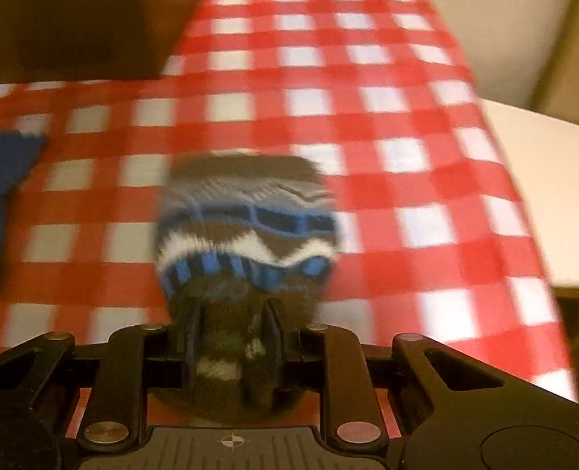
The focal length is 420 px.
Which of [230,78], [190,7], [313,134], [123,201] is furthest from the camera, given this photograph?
[190,7]

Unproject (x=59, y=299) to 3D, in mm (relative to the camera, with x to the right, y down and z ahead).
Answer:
(-125, 38, 210)

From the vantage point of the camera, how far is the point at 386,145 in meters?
0.272

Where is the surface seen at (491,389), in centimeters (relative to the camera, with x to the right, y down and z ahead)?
(3.8, 2.9, 6.9)

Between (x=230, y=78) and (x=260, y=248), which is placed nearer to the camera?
(x=260, y=248)

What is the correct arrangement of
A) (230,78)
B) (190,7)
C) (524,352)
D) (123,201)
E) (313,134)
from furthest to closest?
(190,7) > (230,78) > (313,134) > (123,201) > (524,352)

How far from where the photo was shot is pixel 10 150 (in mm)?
252

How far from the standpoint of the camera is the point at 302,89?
30.2 cm

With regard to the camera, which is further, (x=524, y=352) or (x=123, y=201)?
(x=123, y=201)

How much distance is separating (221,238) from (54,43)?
0.255m

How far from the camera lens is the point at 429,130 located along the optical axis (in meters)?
0.277

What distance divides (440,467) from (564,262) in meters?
0.708

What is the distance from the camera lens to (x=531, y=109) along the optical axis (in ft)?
2.908

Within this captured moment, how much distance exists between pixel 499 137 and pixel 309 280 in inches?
28.98

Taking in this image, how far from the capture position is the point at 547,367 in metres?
0.188

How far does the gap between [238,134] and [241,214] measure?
143 millimetres

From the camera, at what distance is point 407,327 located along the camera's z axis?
20.6cm

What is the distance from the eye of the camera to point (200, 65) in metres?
0.317

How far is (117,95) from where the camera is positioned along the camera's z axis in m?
0.299

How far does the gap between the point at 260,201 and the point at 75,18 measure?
0.224 metres

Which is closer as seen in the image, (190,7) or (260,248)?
(260,248)

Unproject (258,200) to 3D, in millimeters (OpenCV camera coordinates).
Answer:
(-11, -13, 157)

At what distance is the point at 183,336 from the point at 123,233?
15.7 cm
